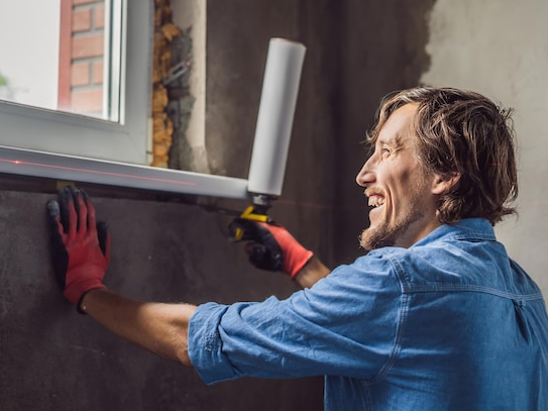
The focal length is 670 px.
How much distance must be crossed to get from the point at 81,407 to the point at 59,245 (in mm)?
354

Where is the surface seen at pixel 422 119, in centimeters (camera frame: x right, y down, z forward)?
(29, -17, 130)

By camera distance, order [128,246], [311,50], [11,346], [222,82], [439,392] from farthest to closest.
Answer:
[311,50] → [222,82] → [128,246] → [11,346] → [439,392]

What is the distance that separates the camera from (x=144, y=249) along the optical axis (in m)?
1.59

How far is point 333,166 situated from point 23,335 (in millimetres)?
1231

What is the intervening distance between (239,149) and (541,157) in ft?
2.76

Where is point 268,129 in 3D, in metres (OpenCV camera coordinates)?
(-0.01, -0.19, 1.67)

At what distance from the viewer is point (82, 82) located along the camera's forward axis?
5.45 ft

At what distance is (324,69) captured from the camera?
226 cm

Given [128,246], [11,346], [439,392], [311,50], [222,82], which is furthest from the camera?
[311,50]

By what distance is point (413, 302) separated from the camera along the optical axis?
1.07 m

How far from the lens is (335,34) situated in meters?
2.27

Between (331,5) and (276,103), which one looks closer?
(276,103)

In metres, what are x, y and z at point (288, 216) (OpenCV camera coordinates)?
(0.04, 0.03, 2.07)

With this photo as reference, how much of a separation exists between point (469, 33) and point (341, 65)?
43cm

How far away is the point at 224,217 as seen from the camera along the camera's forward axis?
182 centimetres

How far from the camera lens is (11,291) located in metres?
1.31

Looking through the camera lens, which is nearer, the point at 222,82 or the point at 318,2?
the point at 222,82

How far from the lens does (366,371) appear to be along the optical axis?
1.10 meters

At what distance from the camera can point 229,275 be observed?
1.85 metres

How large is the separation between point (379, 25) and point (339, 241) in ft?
2.35

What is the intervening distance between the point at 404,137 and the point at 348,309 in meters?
0.42

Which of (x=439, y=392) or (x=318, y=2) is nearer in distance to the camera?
(x=439, y=392)
